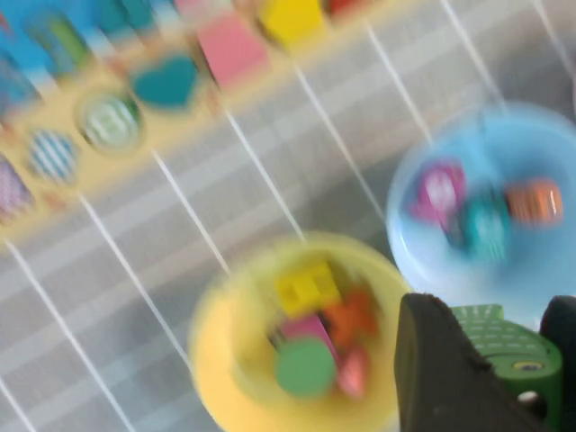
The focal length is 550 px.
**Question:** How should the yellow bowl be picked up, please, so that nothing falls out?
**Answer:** Please grip it securely by the rim and keep it level while lifting it slowly.

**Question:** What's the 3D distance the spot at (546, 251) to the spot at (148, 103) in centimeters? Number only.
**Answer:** 24.7

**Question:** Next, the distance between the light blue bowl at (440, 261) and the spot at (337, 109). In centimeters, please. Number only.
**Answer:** 10.9

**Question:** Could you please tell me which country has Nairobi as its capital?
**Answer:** Nairobi is the capital of Kenya.

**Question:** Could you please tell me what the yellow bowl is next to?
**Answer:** The yellow bowl is next to a blue bowl, on a striped surface.

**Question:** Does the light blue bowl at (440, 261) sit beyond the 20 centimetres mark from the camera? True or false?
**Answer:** True.

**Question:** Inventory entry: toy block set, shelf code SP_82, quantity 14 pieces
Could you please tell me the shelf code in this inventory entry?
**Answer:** SP_82

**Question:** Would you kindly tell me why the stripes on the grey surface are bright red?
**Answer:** The thin stripes on the grey surface are actually white, not red.

